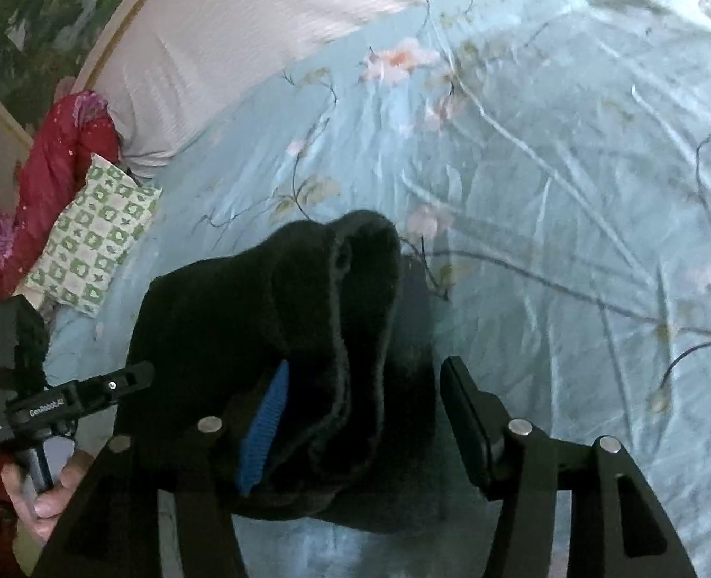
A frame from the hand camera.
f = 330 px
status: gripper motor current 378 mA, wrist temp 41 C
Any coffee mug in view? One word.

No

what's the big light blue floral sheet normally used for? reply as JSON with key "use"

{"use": "covering a bed mattress"}

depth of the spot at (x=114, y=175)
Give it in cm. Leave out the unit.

58.7

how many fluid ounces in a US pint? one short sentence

A US pint is 16 US fluid ounces.

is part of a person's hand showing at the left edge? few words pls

Yes, fingers at lower left.

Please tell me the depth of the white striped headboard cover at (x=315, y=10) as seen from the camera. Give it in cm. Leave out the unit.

39.1

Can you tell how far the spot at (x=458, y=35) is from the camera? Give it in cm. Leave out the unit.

30.0

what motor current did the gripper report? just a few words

378 mA

